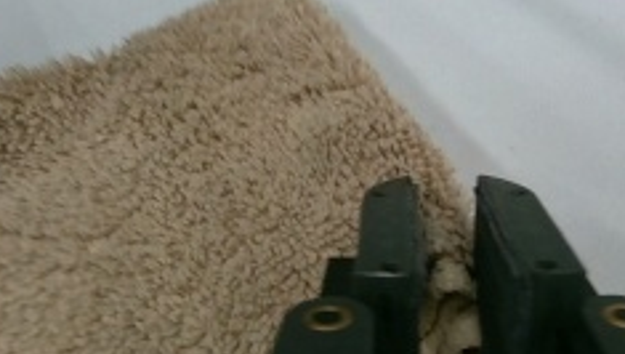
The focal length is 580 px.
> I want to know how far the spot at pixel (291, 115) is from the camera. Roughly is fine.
About 13 cm.
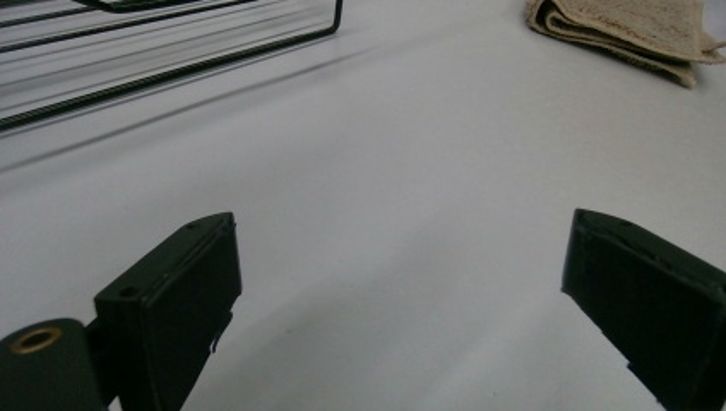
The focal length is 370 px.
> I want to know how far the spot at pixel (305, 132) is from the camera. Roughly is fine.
About 19 cm.
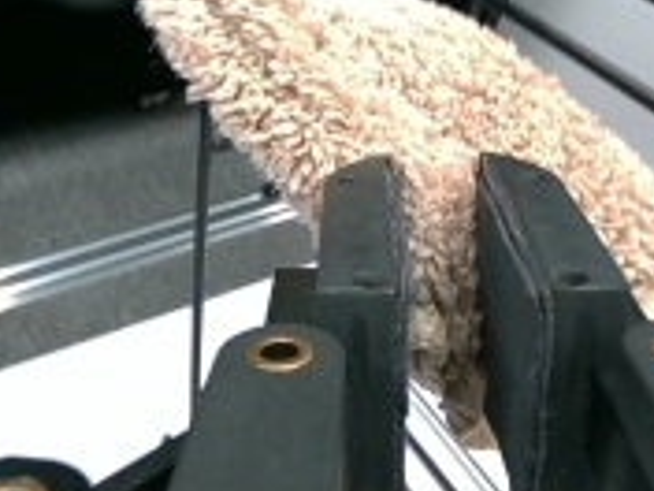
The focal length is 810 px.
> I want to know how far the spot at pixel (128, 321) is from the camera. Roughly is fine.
About 135 cm.
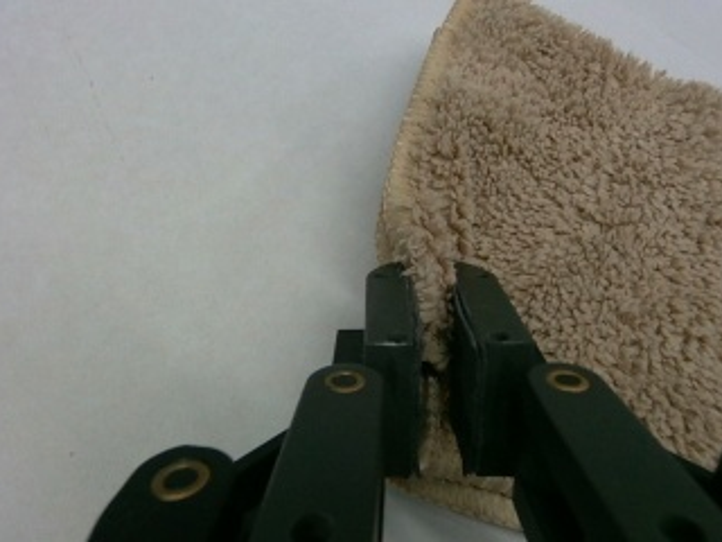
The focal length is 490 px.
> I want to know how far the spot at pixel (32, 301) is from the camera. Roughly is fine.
About 11 cm.
